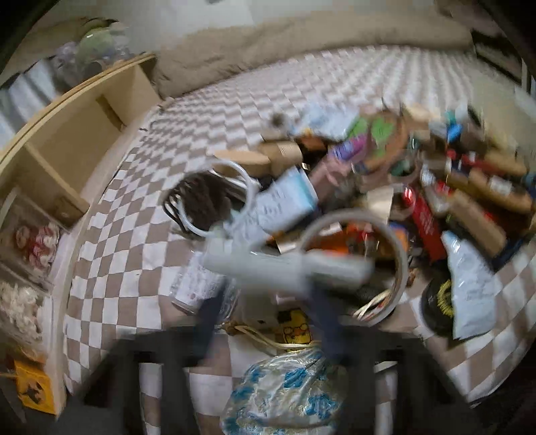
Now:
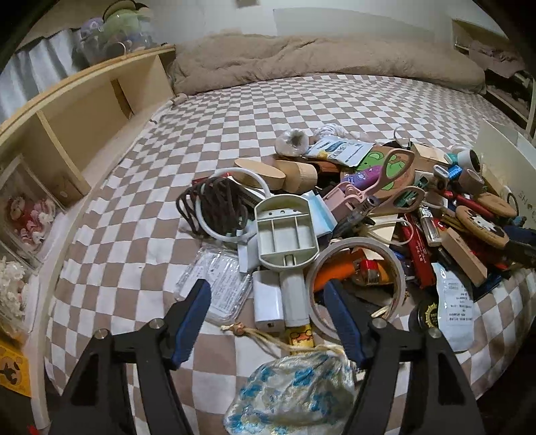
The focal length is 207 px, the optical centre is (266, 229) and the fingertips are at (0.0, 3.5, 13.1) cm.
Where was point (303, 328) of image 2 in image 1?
[296, 322]
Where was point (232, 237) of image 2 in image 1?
[217, 231]
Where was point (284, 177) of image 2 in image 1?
[268, 161]
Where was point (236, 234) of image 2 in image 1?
[222, 228]
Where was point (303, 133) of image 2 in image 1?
[283, 113]
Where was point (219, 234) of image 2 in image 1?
[203, 230]
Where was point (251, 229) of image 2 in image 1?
[236, 220]
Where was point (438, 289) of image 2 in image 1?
[450, 265]
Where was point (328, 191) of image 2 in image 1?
[313, 168]
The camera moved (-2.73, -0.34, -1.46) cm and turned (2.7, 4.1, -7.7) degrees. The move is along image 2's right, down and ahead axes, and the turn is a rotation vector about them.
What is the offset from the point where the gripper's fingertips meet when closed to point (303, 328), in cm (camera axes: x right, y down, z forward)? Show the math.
In image 1: (296, 322)
Lens distortion: small
With the camera's turn undone = (296, 322) rotated by (-2.7, -4.1, 7.7) degrees = (268, 336)
Parallax in x = 268 − 303 = -35 px
Pixels from centre = 268 − 266 = 2 px
Depth = (focal length × move right − pixels from centre × move ahead) / parallax = (207 × (-2.73) − 2 × (-1.46)) / (-35) = (-565.11 − (-2.92)) / (-35) = -562.19 / (-35) = 16.1 cm
Right of the camera ≈ 3.2 cm
Down from the camera ≈ 8.4 cm
Offset = (right, down, depth) − fingertips = (3.2, 8.4, 16.1) − (0.0, 3.5, 13.1) = (3.2, 4.9, 3.0) cm
If I closed now, would that point be between the fingertips? no
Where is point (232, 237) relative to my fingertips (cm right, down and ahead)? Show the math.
In image 1: (217, 231)
Lens distortion: small
With the camera's turn undone = (217, 231) rotated by (-2.7, -4.1, 7.7) degrees = (201, 233)
Parallax in x = 201 − 232 = -31 px
Pixels from centre = 201 − 266 = -65 px
Depth = (focal length × move right − pixels from centre × move ahead) / parallax = (207 × (-2.73) − (-65) × (-1.46)) / (-31) = (-565.11 − 94.9) / (-31) = -660.01 / (-31) = 21.3 cm
Right of the camera ≈ -3.4 cm
Down from the camera ≈ 0.7 cm
Offset = (right, down, depth) − fingertips = (-3.4, 0.7, 21.3) − (0.0, 3.5, 13.1) = (-3.4, -2.8, 8.2) cm
If I closed now, would that point be between the fingertips? no
